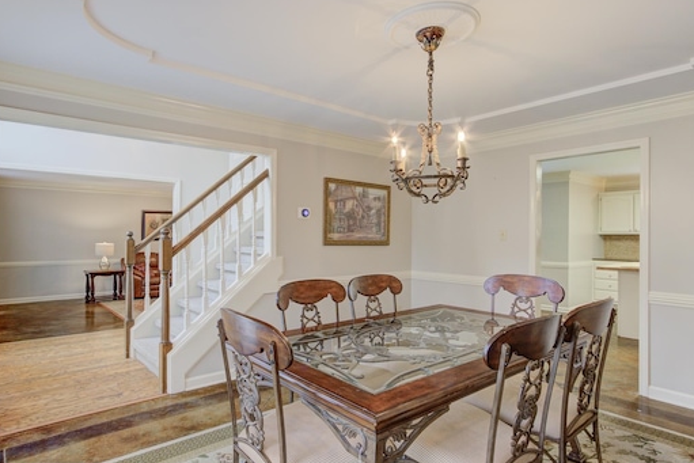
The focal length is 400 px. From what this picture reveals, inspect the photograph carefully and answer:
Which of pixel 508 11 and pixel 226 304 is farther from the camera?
pixel 226 304

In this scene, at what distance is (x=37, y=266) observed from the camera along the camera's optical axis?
22.5 ft

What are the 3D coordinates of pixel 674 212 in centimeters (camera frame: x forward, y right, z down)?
(317, 242, -14)

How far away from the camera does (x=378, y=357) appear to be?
178 cm

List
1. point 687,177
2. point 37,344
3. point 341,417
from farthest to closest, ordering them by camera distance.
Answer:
point 37,344
point 687,177
point 341,417

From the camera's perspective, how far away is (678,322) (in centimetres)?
314

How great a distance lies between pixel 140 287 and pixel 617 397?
726 cm

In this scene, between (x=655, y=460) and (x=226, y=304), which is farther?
(x=226, y=304)

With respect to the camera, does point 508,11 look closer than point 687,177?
Yes

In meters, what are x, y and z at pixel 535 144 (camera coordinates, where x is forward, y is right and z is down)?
(3.88, 1.73, -0.80)

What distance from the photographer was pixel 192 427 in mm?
2524

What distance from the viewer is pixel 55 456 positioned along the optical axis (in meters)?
2.11

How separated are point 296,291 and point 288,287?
0.21 feet

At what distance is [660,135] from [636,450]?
227 cm

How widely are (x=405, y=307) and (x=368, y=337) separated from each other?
8.85ft

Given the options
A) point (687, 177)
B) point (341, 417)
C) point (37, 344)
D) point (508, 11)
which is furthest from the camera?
point (37, 344)

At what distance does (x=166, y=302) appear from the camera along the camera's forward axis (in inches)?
121

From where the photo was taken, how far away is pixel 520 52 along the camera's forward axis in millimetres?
2417

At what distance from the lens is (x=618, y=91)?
301 centimetres

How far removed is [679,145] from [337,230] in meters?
2.79

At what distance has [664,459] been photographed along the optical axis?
232 cm

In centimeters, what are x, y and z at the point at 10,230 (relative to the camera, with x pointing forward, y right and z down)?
(658, -588, -2)

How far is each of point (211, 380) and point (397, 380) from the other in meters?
2.31
